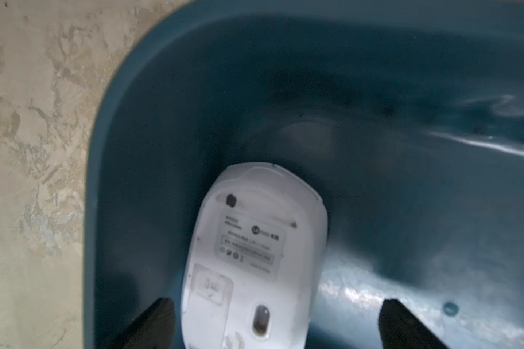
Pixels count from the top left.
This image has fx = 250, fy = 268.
the white mouse horizontal offset from tool tip (millimeters): 9 to the left
Up or down in image to aim the gripper at the white mouse: up
